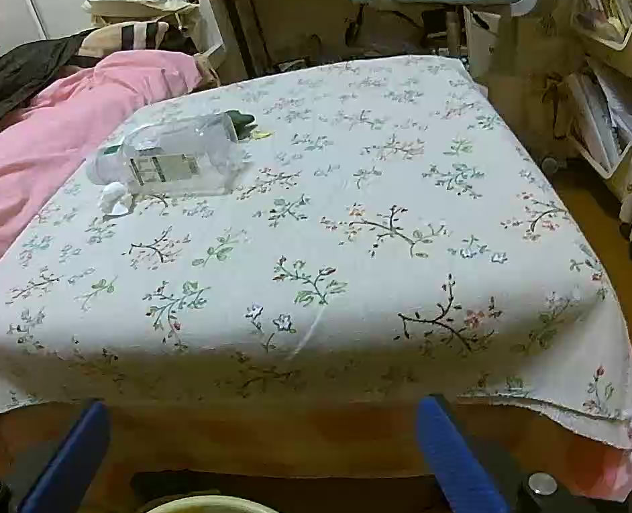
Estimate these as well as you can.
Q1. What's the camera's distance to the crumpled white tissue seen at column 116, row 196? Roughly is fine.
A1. 35 cm

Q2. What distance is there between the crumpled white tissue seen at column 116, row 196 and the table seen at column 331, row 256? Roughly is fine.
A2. 23 cm

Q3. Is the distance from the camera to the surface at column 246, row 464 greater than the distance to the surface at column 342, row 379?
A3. Yes

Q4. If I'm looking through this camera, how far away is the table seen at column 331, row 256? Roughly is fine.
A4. 25 cm

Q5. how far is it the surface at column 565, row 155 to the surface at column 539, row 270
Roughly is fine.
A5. 104 cm

